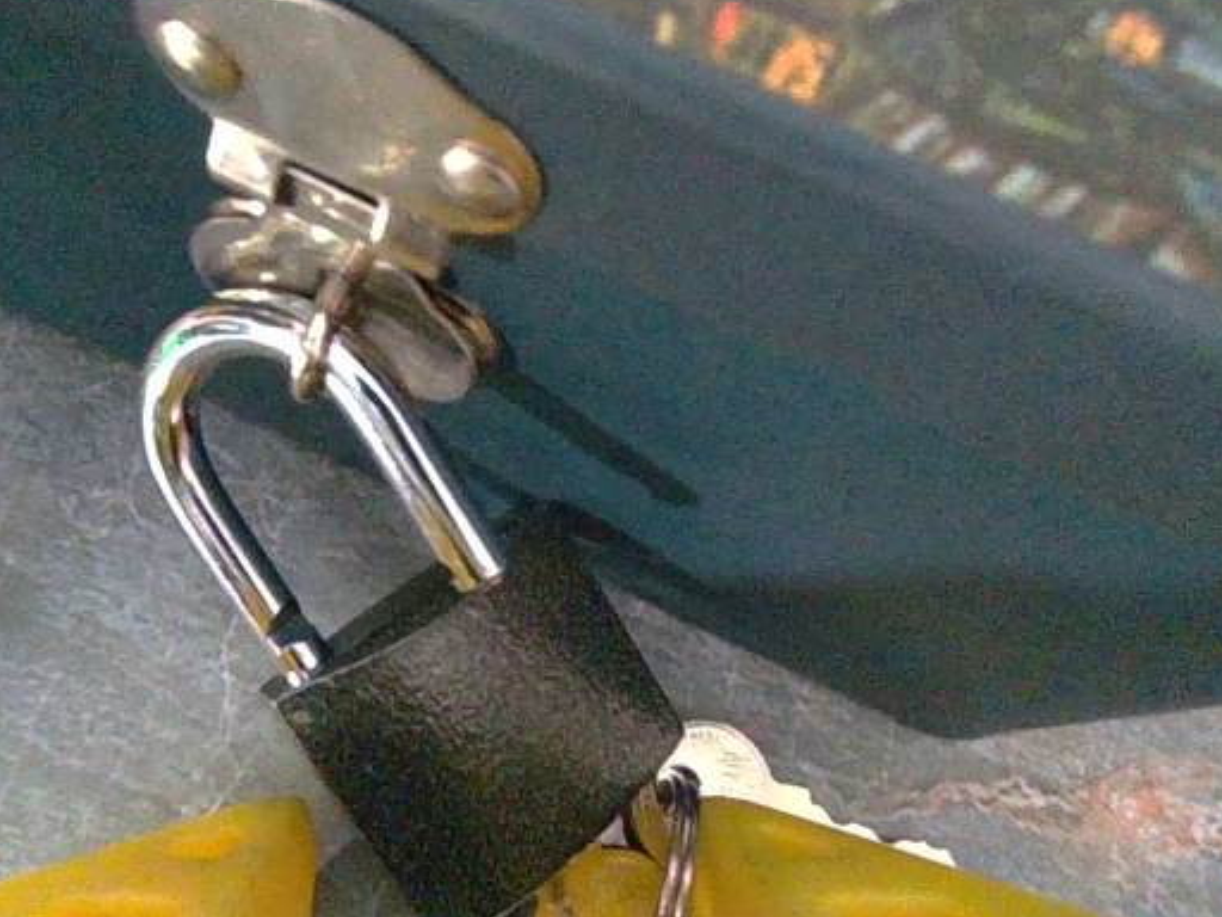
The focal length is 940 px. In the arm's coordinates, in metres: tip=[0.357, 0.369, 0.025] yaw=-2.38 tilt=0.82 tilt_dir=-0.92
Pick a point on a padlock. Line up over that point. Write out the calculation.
Padlock: at (483, 719)
Spot straight below the gripper: (500, 842)
Error right in the picture ≈ -0.003 m
Error up in the picture ≈ 0.010 m
Picture right, in the arm's axes = (cos(yaw), sin(yaw)) = (cos(-2.38), sin(-2.38)) = (-0.724, -0.690)
Picture up, in the arm's axes = (-sin(yaw), cos(yaw)) = (0.690, -0.724)
Move = error right × picture right + error up × picture up = -0.003 × (-0.724, -0.690) + 0.010 × (0.690, -0.724) = (0.009, -0.005) m
Goal = tip + move = (0.357, 0.369) + (0.009, -0.005) = (0.366, 0.364) m
Distance to move = √(0.009² + (-0.005)²) = 0.010 m
Lined up already (within 0.02 m)? 0.010 < 0.02, so yes
